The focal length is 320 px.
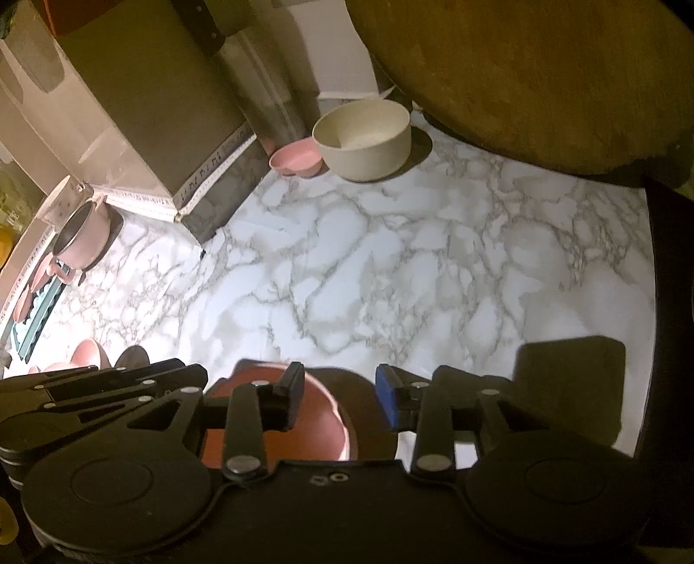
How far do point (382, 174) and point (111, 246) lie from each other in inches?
19.27

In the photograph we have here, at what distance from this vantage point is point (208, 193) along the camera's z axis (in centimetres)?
36.3

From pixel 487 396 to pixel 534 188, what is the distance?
31.9cm

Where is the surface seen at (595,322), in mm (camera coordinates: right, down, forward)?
(225, 24, 219)

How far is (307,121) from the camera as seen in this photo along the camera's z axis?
1.480 ft

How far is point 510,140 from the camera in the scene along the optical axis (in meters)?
0.307

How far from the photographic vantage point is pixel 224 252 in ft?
1.226

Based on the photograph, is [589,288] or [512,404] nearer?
[512,404]

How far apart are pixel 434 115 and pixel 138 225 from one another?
49.3 cm

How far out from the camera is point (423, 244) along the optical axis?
0.305 m

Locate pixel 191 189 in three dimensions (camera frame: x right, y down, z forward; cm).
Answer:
(-18.2, -12.9, 35.2)

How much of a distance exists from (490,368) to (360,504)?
0.219 metres

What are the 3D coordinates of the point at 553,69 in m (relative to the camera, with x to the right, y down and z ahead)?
(0.202, -0.215, 0.200)

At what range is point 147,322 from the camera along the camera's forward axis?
35.7cm

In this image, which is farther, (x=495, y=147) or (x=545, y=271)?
(x=495, y=147)

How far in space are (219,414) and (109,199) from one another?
579 millimetres

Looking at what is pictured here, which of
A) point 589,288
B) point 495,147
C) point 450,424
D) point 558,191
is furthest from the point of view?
point 495,147

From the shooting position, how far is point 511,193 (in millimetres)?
308

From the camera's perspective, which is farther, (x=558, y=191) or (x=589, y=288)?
(x=558, y=191)

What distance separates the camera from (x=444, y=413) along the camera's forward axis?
0.077m

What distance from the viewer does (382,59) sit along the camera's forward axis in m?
0.294

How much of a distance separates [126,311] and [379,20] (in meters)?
0.479

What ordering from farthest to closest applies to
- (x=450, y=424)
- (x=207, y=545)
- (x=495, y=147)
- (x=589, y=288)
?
(x=495, y=147) → (x=589, y=288) → (x=450, y=424) → (x=207, y=545)
